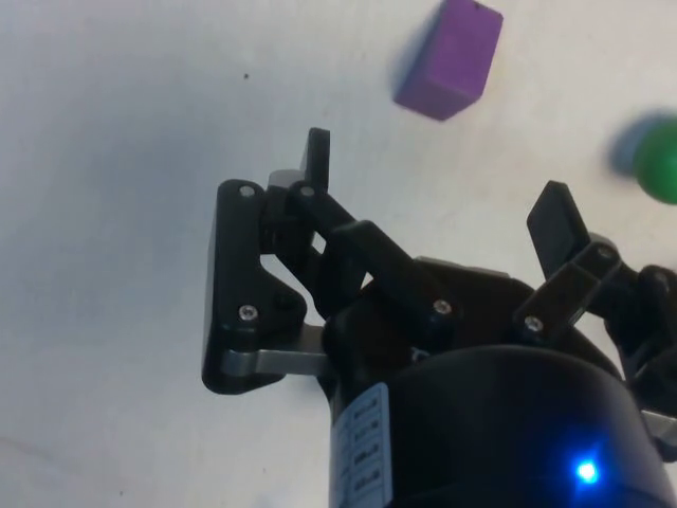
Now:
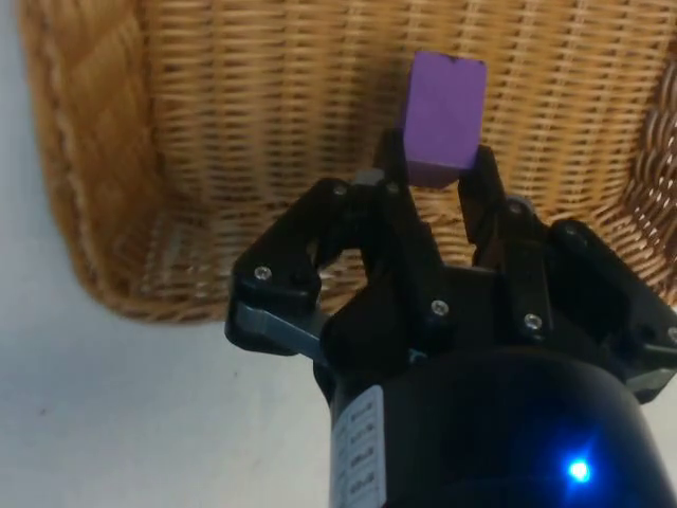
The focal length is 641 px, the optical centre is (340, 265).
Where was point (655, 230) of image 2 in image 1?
out of view
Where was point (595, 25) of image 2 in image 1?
out of view
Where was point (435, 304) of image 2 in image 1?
moved
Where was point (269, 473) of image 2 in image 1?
[448, 208]
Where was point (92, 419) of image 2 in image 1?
[286, 69]
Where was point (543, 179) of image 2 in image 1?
out of view
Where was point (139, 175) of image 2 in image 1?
out of view
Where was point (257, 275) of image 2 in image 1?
moved
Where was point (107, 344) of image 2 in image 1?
out of view
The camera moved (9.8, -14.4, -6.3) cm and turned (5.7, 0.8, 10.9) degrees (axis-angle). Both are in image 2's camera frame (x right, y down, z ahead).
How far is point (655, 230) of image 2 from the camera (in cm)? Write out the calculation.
Match in image 1: out of view, so can't triangulate
Estimated depth ≈ 31.3 cm
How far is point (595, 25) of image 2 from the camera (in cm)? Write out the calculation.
Match in image 1: out of view, so can't triangulate
Estimated depth ≈ 27.5 cm
